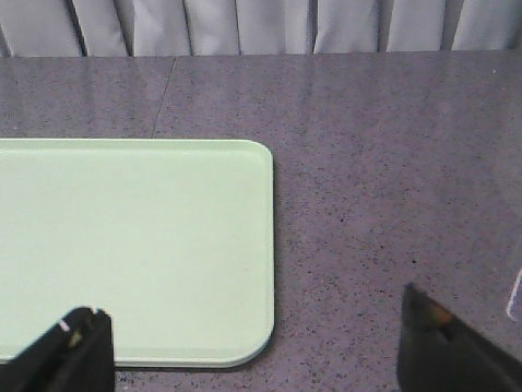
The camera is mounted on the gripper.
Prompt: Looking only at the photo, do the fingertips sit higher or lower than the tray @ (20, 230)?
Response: Lower.

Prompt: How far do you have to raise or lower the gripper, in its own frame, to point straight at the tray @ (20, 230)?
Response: 11.8 centimetres down.

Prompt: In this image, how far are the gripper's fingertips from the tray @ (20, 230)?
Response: Roughly 38.7 centimetres.

